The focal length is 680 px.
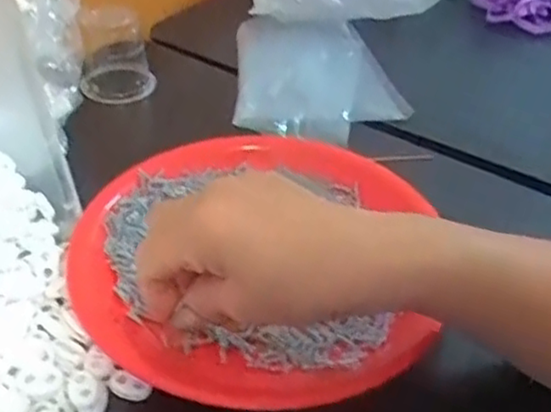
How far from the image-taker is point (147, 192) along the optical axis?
467 mm

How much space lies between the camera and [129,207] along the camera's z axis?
0.45m

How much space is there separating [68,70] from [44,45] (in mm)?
60

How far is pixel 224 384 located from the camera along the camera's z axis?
1.180 feet

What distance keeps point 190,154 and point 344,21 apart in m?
0.28

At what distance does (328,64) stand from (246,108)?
4.31 inches

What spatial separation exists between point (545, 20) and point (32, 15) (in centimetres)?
56.9

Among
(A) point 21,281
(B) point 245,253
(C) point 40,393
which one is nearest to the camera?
(B) point 245,253

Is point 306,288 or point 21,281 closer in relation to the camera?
point 306,288

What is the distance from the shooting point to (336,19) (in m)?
0.69

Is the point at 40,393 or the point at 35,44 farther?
the point at 35,44

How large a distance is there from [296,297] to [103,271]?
152 mm

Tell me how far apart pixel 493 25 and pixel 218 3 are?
321mm

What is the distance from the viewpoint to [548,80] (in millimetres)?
911

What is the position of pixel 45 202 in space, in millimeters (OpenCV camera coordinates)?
(-147, -3, 442)

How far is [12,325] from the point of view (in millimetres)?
381

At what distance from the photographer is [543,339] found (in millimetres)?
327

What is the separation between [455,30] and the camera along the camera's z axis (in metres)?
0.81

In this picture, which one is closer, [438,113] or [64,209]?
[64,209]

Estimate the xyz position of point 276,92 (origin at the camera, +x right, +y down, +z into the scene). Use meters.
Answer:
(0.001, -0.099, 0.593)

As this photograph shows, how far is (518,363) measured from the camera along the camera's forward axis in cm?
34.9

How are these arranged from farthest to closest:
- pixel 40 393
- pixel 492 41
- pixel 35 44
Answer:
pixel 492 41, pixel 35 44, pixel 40 393

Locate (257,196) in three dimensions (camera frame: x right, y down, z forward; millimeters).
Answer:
(-8, -5, 315)
